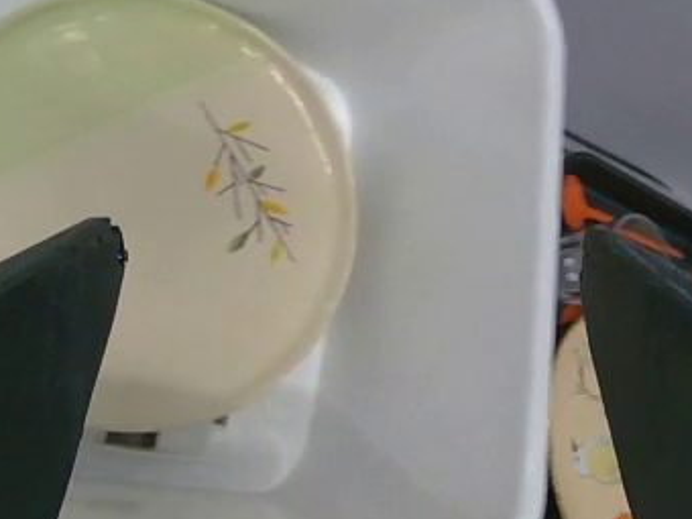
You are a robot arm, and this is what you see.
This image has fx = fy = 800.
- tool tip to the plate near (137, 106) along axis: 17.8 cm
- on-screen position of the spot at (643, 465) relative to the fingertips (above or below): below
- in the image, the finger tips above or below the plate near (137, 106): below
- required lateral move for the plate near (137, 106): left
